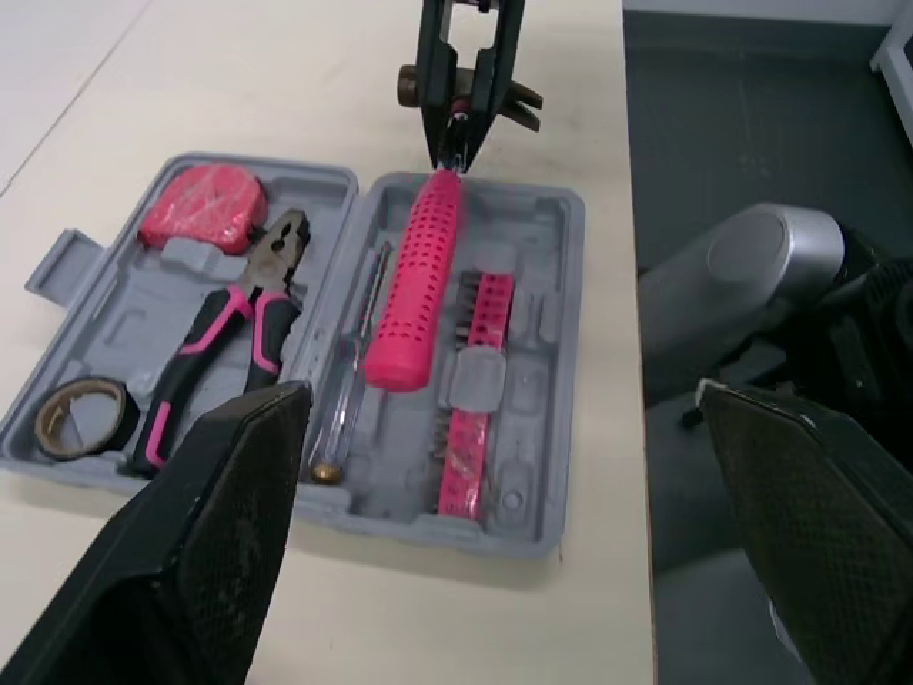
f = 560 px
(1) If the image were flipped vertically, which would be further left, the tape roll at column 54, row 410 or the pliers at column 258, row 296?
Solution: The tape roll.
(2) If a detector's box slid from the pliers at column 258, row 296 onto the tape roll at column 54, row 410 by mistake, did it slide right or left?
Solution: Left.
